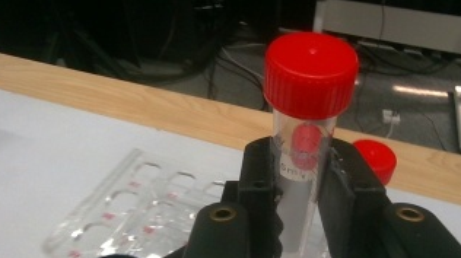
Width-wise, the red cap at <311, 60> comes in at 1.6 cm.
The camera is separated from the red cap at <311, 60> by 5.7 cm.
